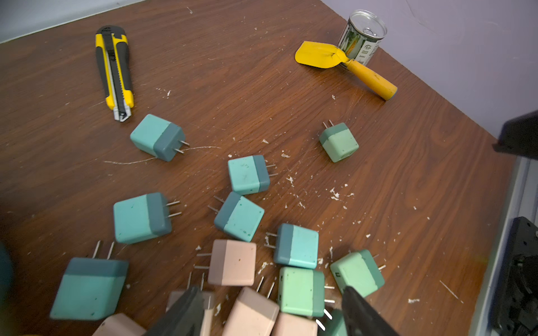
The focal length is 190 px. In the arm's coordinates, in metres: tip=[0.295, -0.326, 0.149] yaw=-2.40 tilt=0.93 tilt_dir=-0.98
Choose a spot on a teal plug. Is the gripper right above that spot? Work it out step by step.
Teal plug: at (88, 293)
Where the gripper would land: (249, 285)
Gap right in the image ~ -0.139 m
Gap up in the image ~ -0.005 m
Image right, in the arm's axes = (cos(yaw), sin(yaw)) = (cos(-2.40), sin(-2.40)) = (-0.737, -0.675)
Image up, in the arm's axes = (-sin(yaw), cos(yaw)) = (0.675, -0.737)
Move = gap right * image right + gap up * image up = -0.139 * (-0.737, -0.675) + (-0.005) * (0.675, -0.737) = (0.099, 0.098) m
Goal = tip + move = (0.295, -0.326) + (0.099, 0.098) = (0.394, -0.228) m
Distance to move = sqrt(0.099**2 + 0.098**2) = 0.139 m
Lined up (within 0.02 m)? 0.139 >= 0.02, so no
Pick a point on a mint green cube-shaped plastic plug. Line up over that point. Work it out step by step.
Mint green cube-shaped plastic plug: at (339, 142)
Where the gripper would land: (249, 285)
Gap right in the image ~ 0.124 m
Gap up in the image ~ 0.172 m
Image right, in the arm's axes = (cos(yaw), sin(yaw)) = (cos(-2.40), sin(-2.40)) = (-0.737, -0.675)
Image up, in the arm's axes = (-sin(yaw), cos(yaw)) = (0.675, -0.737)
Move = gap right * image right + gap up * image up = 0.124 * (-0.737, -0.675) + 0.172 * (0.675, -0.737) = (0.025, -0.210) m
Goal = tip + move = (0.295, -0.326) + (0.025, -0.210) = (0.320, -0.536) m
Distance to move = sqrt(0.025**2 + (-0.210)**2) = 0.211 m
Lined up before moving (within 0.02 m)? 0.211 >= 0.02, so no
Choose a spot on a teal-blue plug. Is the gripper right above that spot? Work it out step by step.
Teal-blue plug: at (157, 137)
Where the gripper would land: (249, 285)
Gap right in the image ~ -0.117 m
Gap up in the image ~ 0.149 m
Image right, in the arm's axes = (cos(yaw), sin(yaw)) = (cos(-2.40), sin(-2.40)) = (-0.737, -0.675)
Image up, in the arm's axes = (-sin(yaw), cos(yaw)) = (0.675, -0.737)
Move = gap right * image right + gap up * image up = -0.117 * (-0.737, -0.675) + 0.149 * (0.675, -0.737) = (0.187, -0.031) m
Goal = tip + move = (0.295, -0.326) + (0.187, -0.031) = (0.482, -0.357) m
Distance to move = sqrt(0.187**2 + (-0.031)**2) = 0.190 m
Lined up (within 0.02 m)? 0.190 >= 0.02, so no
